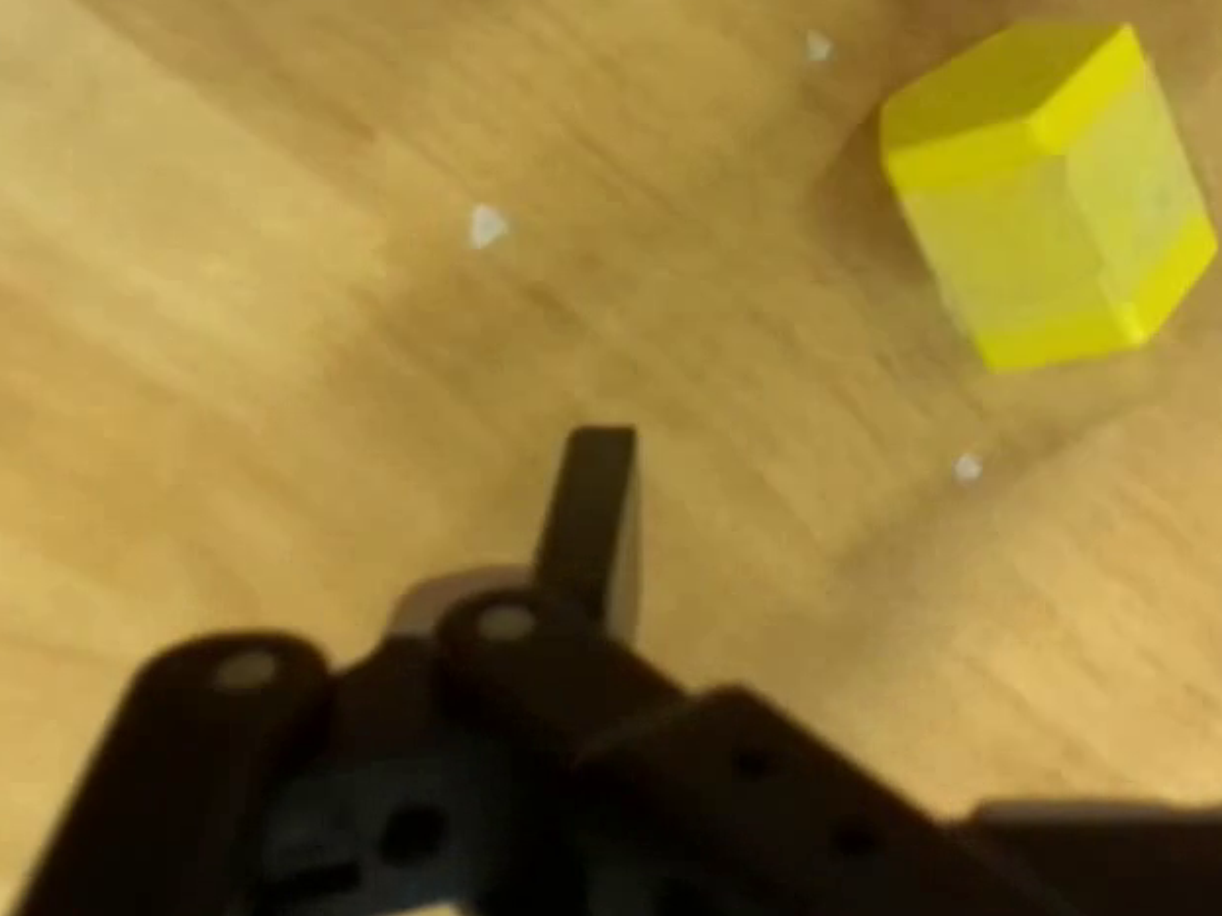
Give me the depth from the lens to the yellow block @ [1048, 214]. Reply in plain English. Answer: Along the camera's viewing axis, the yellow block @ [1048, 214] is 198 mm out.
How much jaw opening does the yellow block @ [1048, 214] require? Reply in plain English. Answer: To fit around the yellow block @ [1048, 214], the fingers should spread 40 mm.
